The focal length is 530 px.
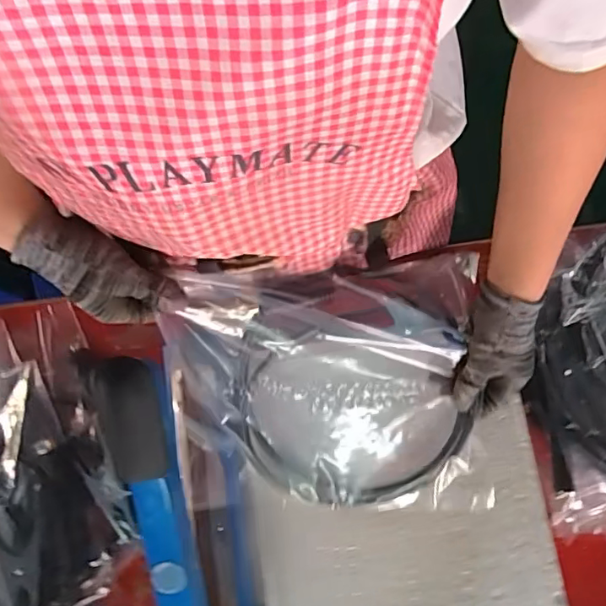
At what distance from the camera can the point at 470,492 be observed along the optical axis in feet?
1.64

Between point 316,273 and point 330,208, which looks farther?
point 316,273

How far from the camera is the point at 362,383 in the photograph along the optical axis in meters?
0.50

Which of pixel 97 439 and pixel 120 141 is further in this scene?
pixel 97 439

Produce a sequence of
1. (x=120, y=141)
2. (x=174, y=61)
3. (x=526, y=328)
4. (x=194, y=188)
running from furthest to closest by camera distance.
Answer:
(x=526, y=328)
(x=194, y=188)
(x=120, y=141)
(x=174, y=61)

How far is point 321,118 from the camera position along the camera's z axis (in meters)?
0.28

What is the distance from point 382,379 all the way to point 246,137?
287 millimetres

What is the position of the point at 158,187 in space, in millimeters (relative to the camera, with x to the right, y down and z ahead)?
(-77, -63, 308)

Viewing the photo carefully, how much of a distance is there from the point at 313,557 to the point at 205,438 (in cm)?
15.4

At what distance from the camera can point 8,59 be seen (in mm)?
249

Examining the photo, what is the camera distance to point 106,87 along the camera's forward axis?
10.41 inches

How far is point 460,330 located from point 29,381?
0.45 metres

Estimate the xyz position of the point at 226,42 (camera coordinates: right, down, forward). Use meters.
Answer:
(-0.032, -0.114, 0.243)

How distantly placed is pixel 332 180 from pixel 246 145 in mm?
78

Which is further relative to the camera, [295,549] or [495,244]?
[295,549]

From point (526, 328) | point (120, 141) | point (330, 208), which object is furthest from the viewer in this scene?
point (526, 328)

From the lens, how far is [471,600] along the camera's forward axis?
1.590 ft

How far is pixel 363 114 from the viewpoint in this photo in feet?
0.94

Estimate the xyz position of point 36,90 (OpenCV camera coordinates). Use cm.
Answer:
(-11.8, -9.6, 26.3)

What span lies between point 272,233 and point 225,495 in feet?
0.92

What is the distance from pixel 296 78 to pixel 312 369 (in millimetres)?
304

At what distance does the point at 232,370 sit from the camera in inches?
20.10

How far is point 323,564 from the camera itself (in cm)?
51.0
